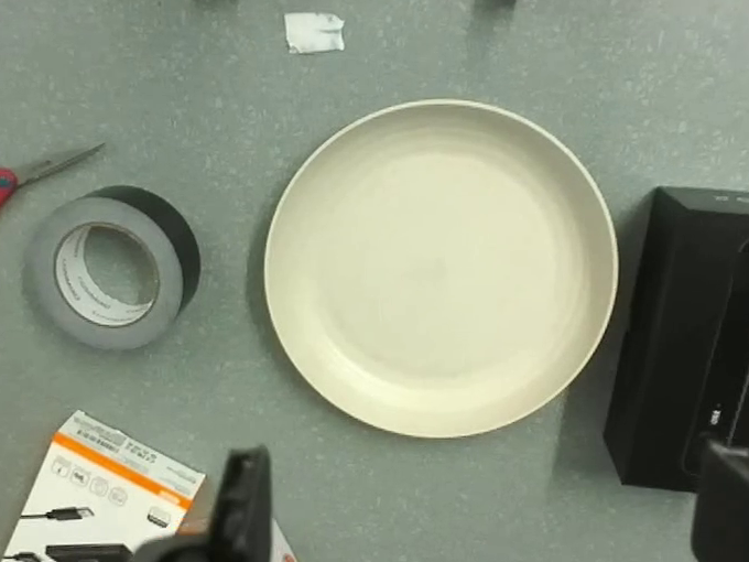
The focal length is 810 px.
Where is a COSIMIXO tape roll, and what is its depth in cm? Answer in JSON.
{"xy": [107, 323], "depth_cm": 62.1}
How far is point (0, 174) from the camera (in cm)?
62.3
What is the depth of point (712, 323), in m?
0.520
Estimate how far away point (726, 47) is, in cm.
53.3
